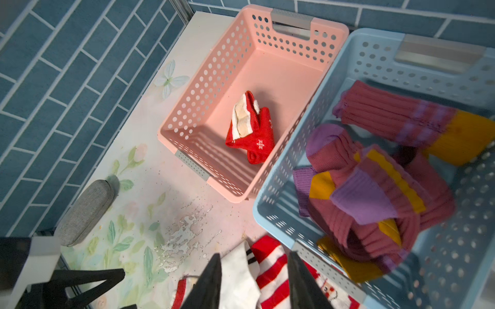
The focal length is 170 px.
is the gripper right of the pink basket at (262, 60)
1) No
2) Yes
1
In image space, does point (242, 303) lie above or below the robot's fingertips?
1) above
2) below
2
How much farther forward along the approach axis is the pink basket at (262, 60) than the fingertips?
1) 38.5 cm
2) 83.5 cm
1
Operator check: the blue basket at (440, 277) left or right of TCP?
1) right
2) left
1
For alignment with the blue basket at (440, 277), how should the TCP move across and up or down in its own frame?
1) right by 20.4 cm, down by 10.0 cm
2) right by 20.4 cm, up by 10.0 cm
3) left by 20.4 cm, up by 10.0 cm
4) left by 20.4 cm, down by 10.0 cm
1
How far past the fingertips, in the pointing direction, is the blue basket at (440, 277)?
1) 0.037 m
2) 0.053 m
2
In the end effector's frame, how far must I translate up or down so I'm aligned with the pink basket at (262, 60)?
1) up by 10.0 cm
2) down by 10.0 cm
1
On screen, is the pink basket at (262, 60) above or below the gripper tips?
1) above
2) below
1
